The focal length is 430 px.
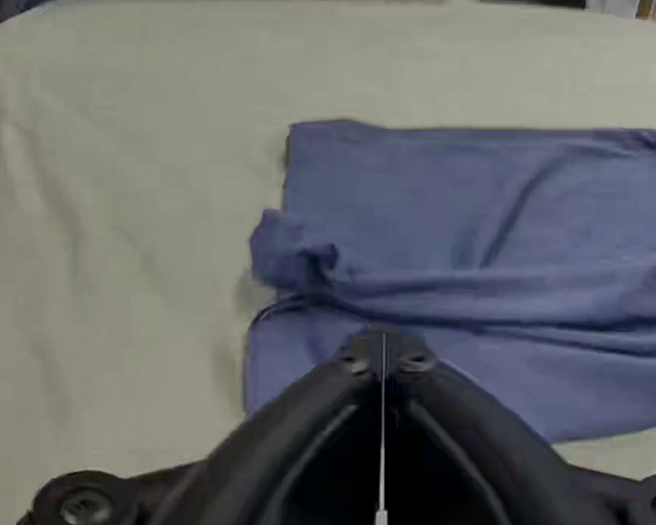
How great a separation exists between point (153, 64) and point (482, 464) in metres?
0.572

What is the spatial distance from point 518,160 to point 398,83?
0.186m

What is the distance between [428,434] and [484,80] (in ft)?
1.559

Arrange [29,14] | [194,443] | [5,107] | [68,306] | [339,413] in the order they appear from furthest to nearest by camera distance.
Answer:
1. [29,14]
2. [5,107]
3. [68,306]
4. [194,443]
5. [339,413]

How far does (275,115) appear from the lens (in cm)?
40.2

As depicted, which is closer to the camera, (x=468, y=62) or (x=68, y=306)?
(x=68, y=306)

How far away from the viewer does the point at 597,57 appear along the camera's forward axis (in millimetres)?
517

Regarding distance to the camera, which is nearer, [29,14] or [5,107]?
[5,107]

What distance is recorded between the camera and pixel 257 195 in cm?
32.2

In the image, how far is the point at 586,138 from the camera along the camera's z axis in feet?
1.139

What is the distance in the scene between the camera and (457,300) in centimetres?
25.3

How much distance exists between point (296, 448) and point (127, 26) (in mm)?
767

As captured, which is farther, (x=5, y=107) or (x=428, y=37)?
(x=428, y=37)

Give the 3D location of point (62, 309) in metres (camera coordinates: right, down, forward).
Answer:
(-0.173, 0.040, 0.253)

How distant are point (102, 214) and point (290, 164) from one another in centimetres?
15.7

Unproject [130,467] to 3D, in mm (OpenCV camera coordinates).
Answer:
(-100, 110, 196)

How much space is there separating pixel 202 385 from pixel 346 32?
0.537 m

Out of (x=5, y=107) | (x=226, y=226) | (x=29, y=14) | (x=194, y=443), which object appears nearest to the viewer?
(x=194, y=443)

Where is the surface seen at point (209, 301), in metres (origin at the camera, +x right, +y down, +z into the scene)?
(-0.072, 0.026, 0.261)

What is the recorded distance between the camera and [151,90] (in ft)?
1.446

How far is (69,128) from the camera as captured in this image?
1.270 feet

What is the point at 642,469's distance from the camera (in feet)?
0.577

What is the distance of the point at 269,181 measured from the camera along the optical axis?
1.098 feet
